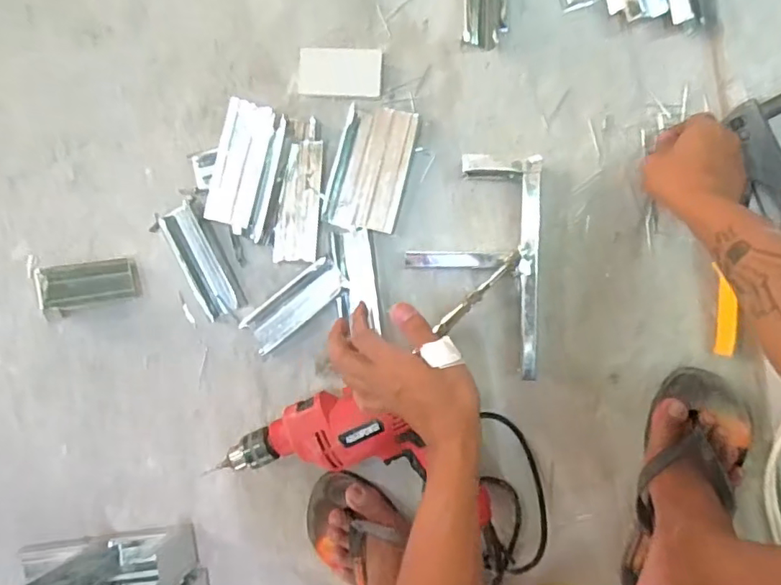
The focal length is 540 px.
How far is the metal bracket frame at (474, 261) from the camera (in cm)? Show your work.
Edges: (533, 154), (525, 380)
True size ≈ 24.9 cm
Size in the image = sqrt((533 - 525)^2 + (380 - 154)^2) = 226 px
Distance = focal length * true size / size in the image = 540 * 24.9 / 226 = 59.5 cm
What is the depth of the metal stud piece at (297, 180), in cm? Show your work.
Edges: (311, 116), (301, 261)
True size ≈ 16.8 cm
Size in the image = sqrt((311 - 301)^2 + (261 - 116)^2) = 145 px
Distance = focal length * true size / size in the image = 540 * 16.8 / 145 = 62.6 cm
